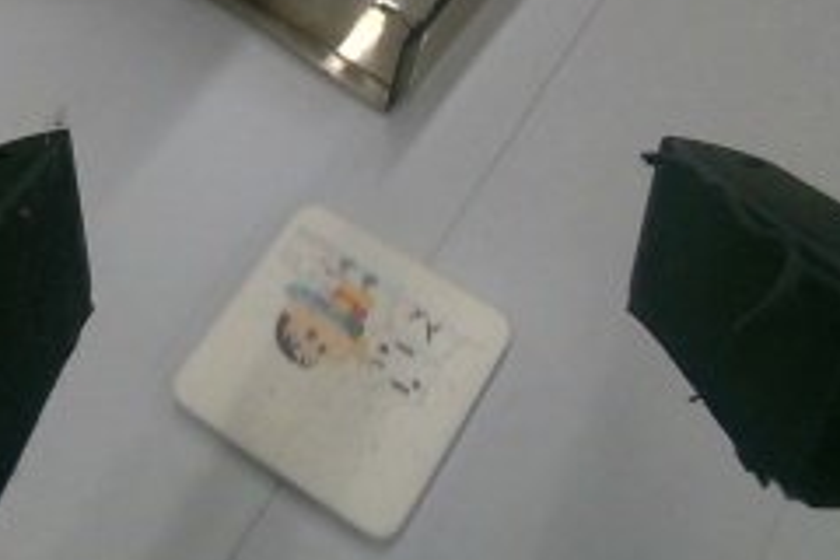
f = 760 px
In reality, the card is six centimetres wide.
